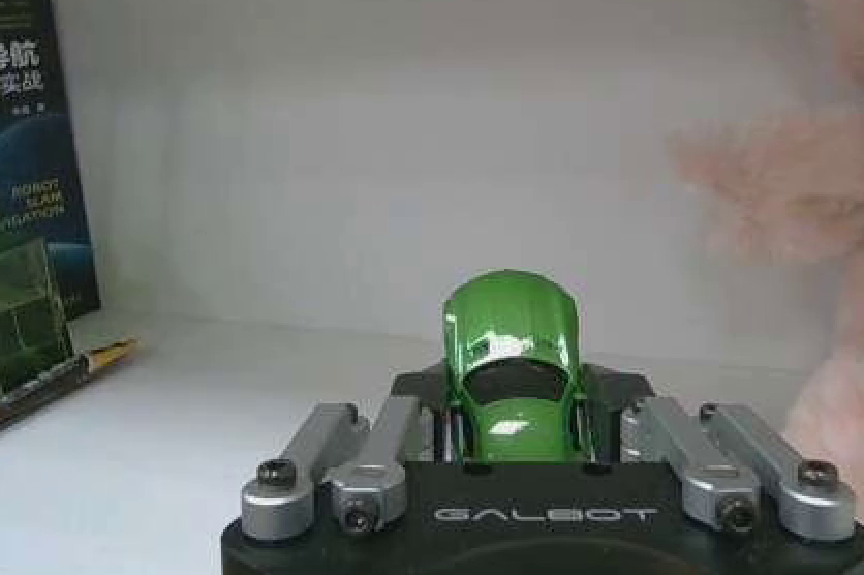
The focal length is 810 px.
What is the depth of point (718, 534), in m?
0.123
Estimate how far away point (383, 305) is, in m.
0.499
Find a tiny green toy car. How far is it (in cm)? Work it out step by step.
Pixel: (513, 323)
Endpoints: (448, 374), (580, 361)
Span in the image = √((580 - 448)² + (374 - 361)²) = 133 px
Physical span ≈ 3.5 cm
Distance = focal length × physical span / span in the image = 810 × 3.5 / 133 = 21.3 cm
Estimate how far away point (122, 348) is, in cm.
50.6
